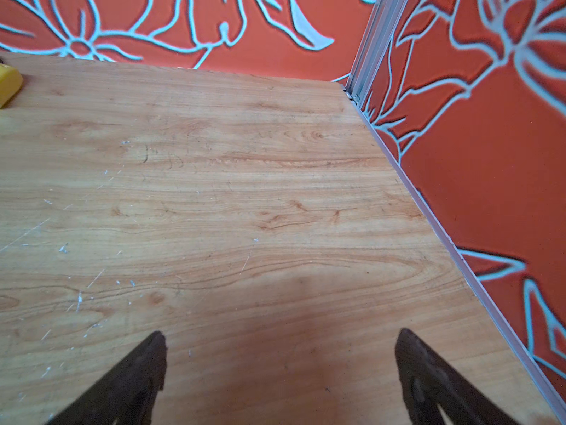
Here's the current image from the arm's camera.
[request] distance from camera to point (x=415, y=56) (inches)?
[reply] The camera is 13.9 in from point (x=415, y=56).
[request] Q: distance between point (x=437, y=370) and point (x=322, y=310) (inches)?
[reply] Best guess: 4.4 in.
[request] Say how far point (x=39, y=310) is from point (x=107, y=171). Use inches.
[reply] Close to 4.7 in.
[request] Check whether the distance from the camera to point (x=421, y=285) exceeds 12 in. Yes or no?
[reply] No.
[request] What is the depth value of point (x=322, y=310) (inches)?
[reply] Somewhere near 7.1 in.
